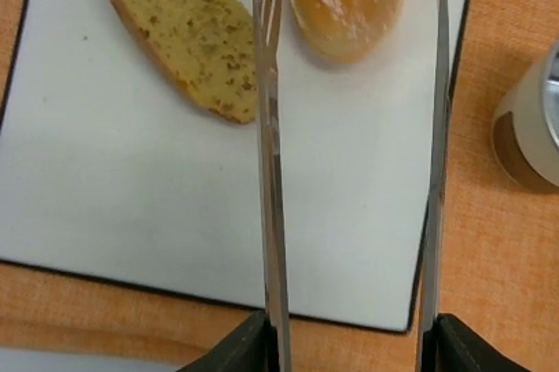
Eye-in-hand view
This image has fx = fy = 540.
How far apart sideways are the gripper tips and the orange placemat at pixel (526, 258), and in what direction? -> right by 3.7 inches
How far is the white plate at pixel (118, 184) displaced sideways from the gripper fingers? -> left by 4.5 inches
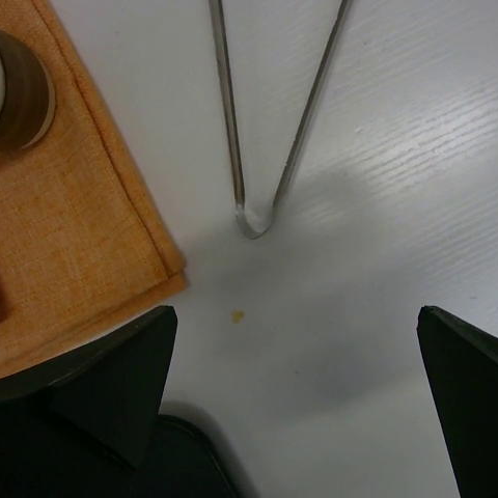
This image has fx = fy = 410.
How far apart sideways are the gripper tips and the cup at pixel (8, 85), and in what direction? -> left by 5.8 inches
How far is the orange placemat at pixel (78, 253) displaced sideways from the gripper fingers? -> left by 5.4 inches
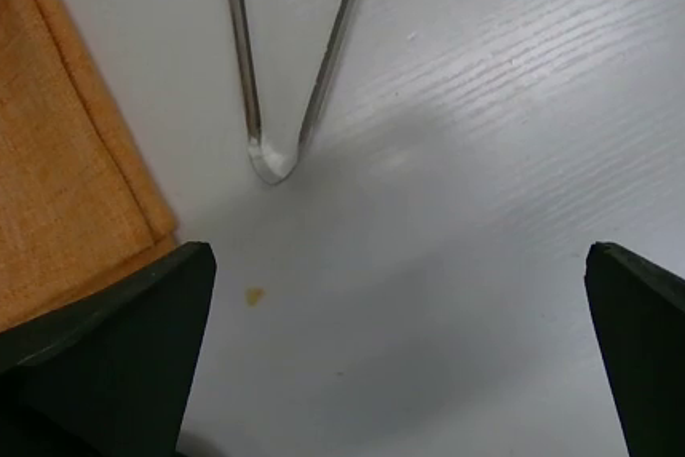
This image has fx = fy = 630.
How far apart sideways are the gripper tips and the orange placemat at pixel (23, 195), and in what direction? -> left by 6.5 inches
